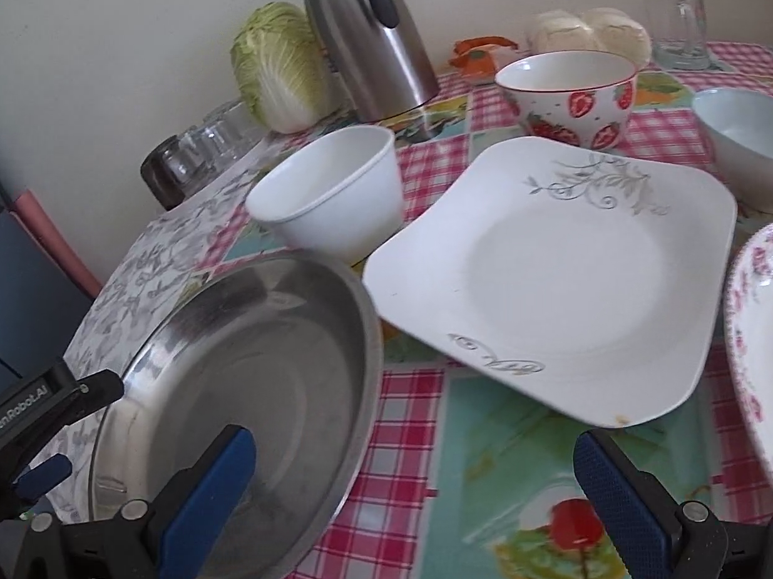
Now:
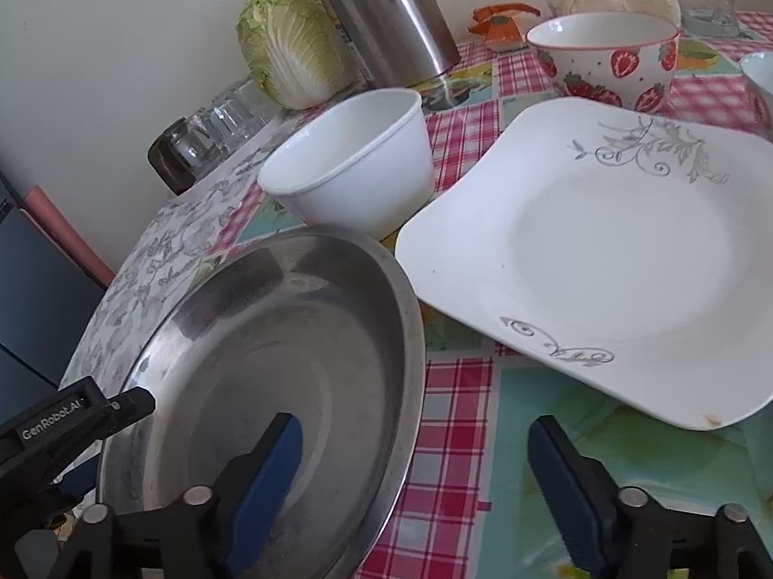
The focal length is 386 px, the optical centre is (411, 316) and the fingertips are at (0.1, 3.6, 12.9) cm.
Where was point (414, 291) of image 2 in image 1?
[377, 311]
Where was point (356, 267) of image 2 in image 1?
[330, 288]
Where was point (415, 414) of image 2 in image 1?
[369, 416]
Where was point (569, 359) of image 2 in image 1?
[502, 369]
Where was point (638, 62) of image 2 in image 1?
[594, 103]
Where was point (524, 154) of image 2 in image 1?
[484, 190]
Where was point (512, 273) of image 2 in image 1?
[465, 296]
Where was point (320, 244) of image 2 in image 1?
[299, 267]
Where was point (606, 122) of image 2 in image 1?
[561, 160]
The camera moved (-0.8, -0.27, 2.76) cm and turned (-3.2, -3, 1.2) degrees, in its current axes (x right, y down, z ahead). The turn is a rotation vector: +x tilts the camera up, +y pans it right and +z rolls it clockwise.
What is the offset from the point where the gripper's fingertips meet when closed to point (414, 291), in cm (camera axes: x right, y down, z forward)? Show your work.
Match in image 1: (377, 311)
Lens distortion: small
With the camera's turn undone = (377, 311) rotated by (3.2, 3, -1.2) degrees = (397, 290)
Shift in x = 397 − 414 = -17 px
Pixels from centre = 397 − 411 = -14 px
Depth = (focal length × move right − pixels from centre × move ahead) / shift = (386 × (-0.8) − (-14) × 2.76) / (-17) = (-308.8 − (-38.64)) / (-17) = -270.16 / (-17) = 15.9 cm
Right of the camera = (x − centre x) × depth / focal length = (414 − 411) × 15.9 / 386 = 0.1 cm
Down from the camera = (y − centre y) × depth / focal length = (291 − 316) × 15.9 / 386 = -1.0 cm
From the fingertips = (right, down, depth) − fingertips = (0.1, -1.0, 15.9) − (0.1, 3.6, 12.9) = (0.0, -4.6, 3.0) cm
Is that point where the fingertips would close? no
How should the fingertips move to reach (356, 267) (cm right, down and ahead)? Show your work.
Match in image 1: (330, 288)
Lens distortion: small
With the camera's turn undone = (330, 288) rotated by (3.2, 3, -1.2) degrees = (350, 268)
Shift in x = 350 − 356 = -6 px, too small to triangulate
Depth by eye ≈ 19.2 cm
Right of the camera = (x − centre x) × depth / focal length = (356 − 411) × 19.2 / 386 = -2.7 cm
Down from the camera = (y − centre y) × depth / focal length = (267 − 316) × 19.2 / 386 = -2.4 cm
From the fingertips = (right, down, depth) − fingertips = (-2.7, -2.4, 19.2) − (0.1, 3.6, 12.9) = (-2.8, -6.0, 6.3) cm
Is that point where the fingertips would close? no
